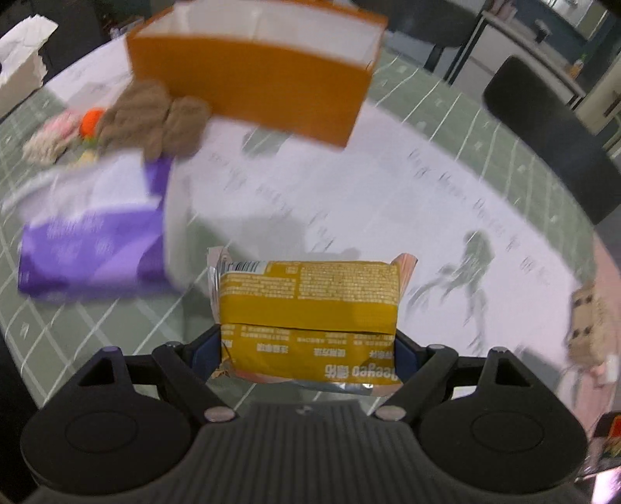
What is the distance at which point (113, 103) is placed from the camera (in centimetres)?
31.7

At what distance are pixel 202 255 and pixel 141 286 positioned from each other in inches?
2.94

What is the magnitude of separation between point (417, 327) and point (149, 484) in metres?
0.266

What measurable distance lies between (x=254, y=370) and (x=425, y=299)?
0.206 meters

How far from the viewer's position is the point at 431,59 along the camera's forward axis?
73.6 cm

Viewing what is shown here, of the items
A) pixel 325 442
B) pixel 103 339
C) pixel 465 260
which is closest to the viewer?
pixel 325 442

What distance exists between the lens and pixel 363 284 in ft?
0.441

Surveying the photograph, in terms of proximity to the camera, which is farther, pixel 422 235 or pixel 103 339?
pixel 422 235

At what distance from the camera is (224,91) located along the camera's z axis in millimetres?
280

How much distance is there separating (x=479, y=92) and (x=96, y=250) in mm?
2105

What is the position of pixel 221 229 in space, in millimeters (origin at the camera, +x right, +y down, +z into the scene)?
(-83, -30, 268)

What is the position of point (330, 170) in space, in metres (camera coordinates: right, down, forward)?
(0.026, -0.102, 0.315)

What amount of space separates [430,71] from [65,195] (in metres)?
1.044

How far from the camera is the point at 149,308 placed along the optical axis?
8.95 inches

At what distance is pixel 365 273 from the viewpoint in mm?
137

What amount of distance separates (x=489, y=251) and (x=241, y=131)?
13.31 inches

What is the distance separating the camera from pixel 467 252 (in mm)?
304

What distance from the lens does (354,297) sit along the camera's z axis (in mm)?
132

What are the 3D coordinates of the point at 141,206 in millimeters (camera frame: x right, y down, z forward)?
(-118, -39, 180)

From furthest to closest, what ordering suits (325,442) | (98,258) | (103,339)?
(103,339)
(98,258)
(325,442)

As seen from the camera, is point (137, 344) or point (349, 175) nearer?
point (137, 344)

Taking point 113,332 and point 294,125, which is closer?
point 113,332

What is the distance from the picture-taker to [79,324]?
20.7 cm
